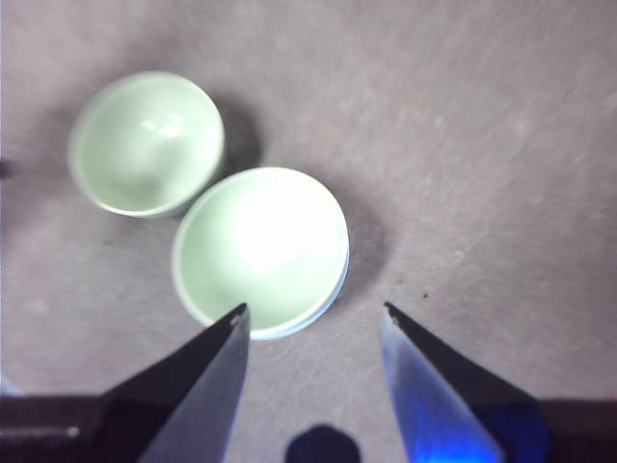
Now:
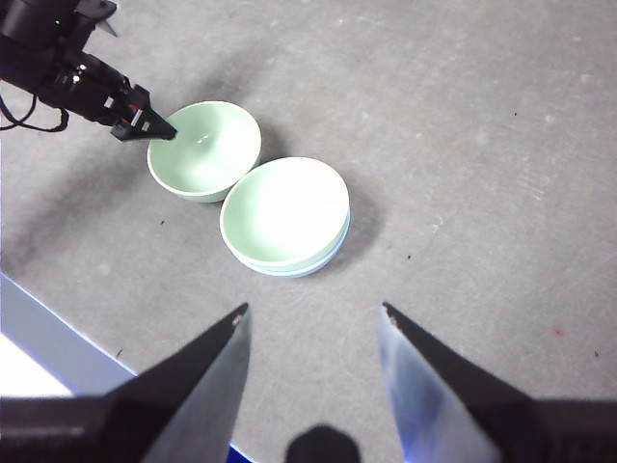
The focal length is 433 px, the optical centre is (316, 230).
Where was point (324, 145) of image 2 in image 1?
[314, 134]
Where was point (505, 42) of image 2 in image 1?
out of view
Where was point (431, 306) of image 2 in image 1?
hidden
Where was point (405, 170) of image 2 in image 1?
[421, 172]
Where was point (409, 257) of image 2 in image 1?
[425, 296]
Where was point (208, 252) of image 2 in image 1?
[168, 284]
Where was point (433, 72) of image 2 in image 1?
[459, 27]
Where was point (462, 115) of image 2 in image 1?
[498, 91]
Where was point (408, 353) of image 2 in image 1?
on the gripper
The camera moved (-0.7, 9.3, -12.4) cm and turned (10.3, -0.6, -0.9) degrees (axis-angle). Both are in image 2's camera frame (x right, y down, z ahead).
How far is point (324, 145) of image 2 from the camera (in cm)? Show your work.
Match in image 1: (314, 134)
Lens distortion: small
Corrected for the turn = (314, 134) rotated by (-10.3, 0.6, 0.9) degrees = (319, 213)
Disparity in y = 213 − 145 = 68 px
Pixels from centre = 213 − 230 = -17 px
Depth = (focal length × move down − pixels from centre × move ahead) ÷ disparity = (433 × 9.3 − (-17) × (-12.4)) ÷ 68 = (4026.9 − 210.8) ÷ 68 = 3816.1 ÷ 68 = 56.1 cm
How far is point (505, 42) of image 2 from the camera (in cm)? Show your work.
Match in image 1: out of view, so can't triangulate
Depth by eye ≈ 59.8 cm
